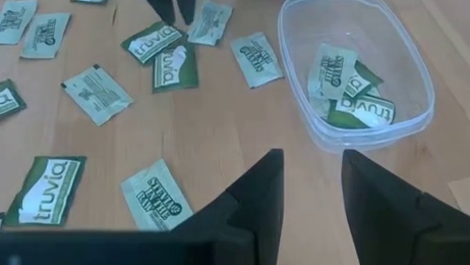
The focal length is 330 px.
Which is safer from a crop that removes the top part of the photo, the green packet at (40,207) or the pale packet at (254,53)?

The green packet.

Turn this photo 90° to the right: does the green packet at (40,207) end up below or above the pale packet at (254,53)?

Above.

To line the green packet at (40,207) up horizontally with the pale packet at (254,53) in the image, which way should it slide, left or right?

Right.

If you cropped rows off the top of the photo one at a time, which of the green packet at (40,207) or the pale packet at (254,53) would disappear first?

The pale packet.

